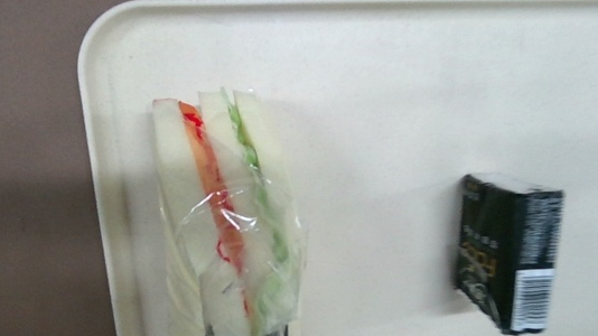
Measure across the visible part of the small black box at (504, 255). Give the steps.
True size ≈ 5.1 cm
Edges: (457, 250), (555, 261)
Apparent size = √((555 - 457)² + (261 - 250)²) = 99 px
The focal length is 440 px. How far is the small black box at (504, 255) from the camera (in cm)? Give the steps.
Depth = focal length × true size / apparent size = 440 × 5.1 / 99 = 22.7 cm
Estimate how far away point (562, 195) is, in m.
0.213
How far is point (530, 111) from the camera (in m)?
0.248
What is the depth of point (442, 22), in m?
0.231
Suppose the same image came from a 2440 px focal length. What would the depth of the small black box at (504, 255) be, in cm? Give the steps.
Depth = focal length × true size / apparent size = 2440 × 5.1 / 99 = 125.7 cm
